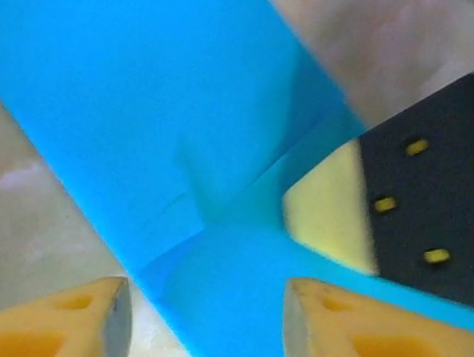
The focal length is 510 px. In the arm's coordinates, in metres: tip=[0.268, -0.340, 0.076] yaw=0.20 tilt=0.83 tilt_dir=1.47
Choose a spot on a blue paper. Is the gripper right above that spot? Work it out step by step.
Blue paper: at (124, 34)
Where the gripper would land: (142, 263)
Gap right in the image ≈ -0.010 m
Gap up in the image ≈ 0.071 m
Image right, in the arm's axes = (cos(yaw), sin(yaw)) = (cos(0.20), sin(0.20)) = (0.980, 0.199)
Image up, in the arm's axes = (-sin(yaw), cos(yaw)) = (-0.199, 0.980)
Move = gap right × image right + gap up × image up = -0.010 × (0.980, 0.199) + 0.071 × (-0.199, 0.980) = (-0.024, 0.068) m
New position = tip + move = (0.268, -0.340) + (-0.024, 0.068) = (0.244, -0.272) m
Length of the move = √((-0.024)² + 0.068²) = 0.072 m
Lined up (within 0.02 m)? 0.072 ≥ 0.02, so no
